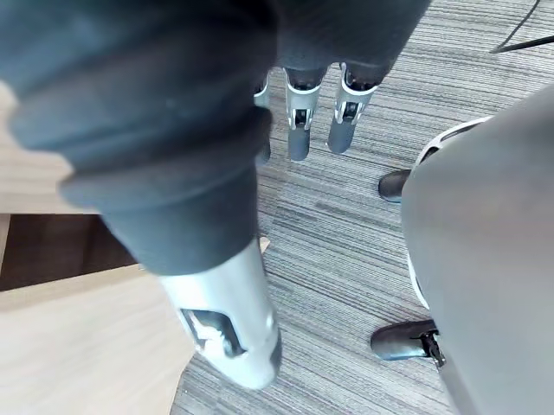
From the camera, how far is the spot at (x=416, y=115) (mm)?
544 mm
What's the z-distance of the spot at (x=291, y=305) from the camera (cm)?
62.3 cm
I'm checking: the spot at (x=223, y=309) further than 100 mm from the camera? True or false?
false
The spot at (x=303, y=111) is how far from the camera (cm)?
14.5 cm
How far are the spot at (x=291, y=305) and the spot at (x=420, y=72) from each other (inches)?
22.8 in
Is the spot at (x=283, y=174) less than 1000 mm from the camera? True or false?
true
